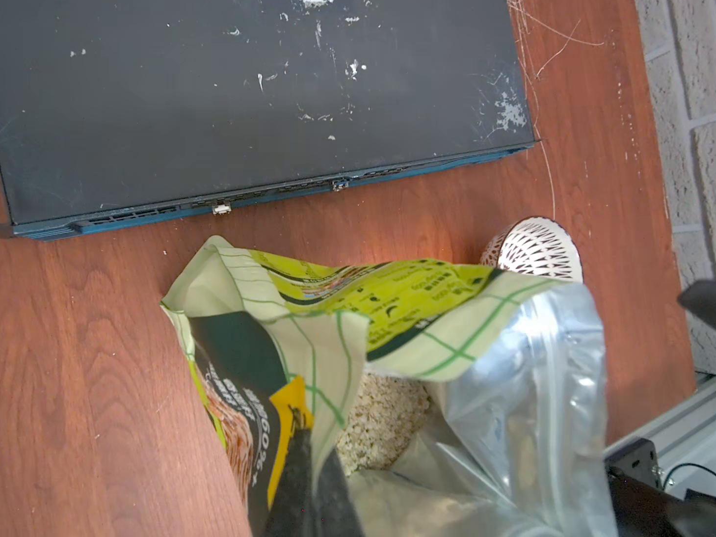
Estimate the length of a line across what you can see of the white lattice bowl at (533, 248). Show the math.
Physical size: about 9.1 cm
Edge pixels: (492, 239), (578, 252)
Size in pixels = sqrt((578 - 492)^2 + (252 - 239)^2) = 87 px
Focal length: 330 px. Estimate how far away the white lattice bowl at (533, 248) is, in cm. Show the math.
Depth = focal length * physical size / size in pixels = 330 * 9.1 / 87 = 34.5 cm
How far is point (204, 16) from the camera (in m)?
0.236
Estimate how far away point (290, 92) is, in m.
0.255
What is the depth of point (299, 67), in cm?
25.9
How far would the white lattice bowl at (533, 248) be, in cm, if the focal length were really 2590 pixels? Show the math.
Depth = focal length * physical size / size in pixels = 2590 * 9.1 / 87 = 270.9 cm
